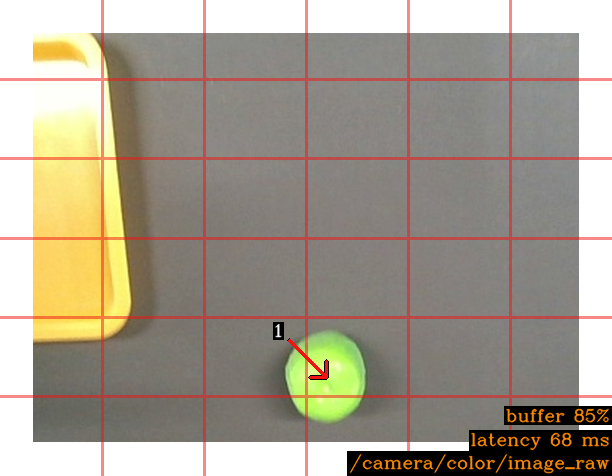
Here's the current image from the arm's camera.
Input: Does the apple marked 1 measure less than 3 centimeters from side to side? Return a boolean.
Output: false
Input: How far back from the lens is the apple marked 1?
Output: 47.5 centimeters
